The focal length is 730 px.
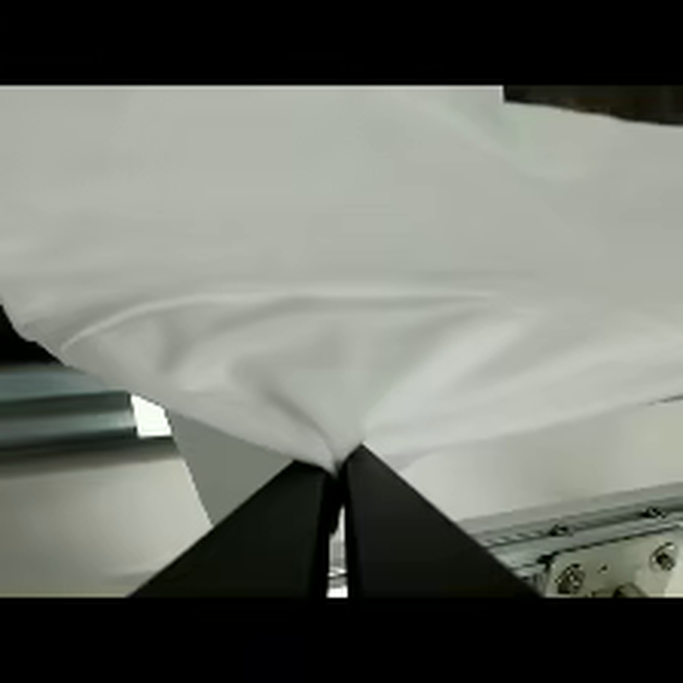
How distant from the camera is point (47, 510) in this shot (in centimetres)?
30.4

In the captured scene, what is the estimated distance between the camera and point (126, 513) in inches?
12.47

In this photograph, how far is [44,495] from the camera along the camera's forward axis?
301 mm
